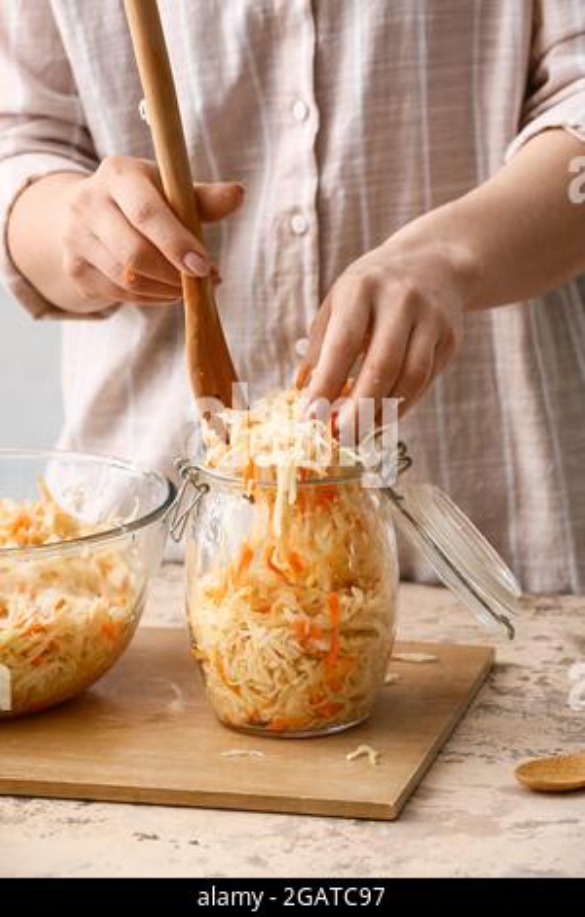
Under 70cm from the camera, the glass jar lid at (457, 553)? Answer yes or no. No.
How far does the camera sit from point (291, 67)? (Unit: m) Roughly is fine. 1.49m.
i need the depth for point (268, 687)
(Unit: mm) 1209mm.
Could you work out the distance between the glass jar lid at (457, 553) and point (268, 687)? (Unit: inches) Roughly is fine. 5in.
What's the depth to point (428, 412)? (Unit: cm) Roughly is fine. 152cm.
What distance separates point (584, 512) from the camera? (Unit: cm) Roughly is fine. 155cm.
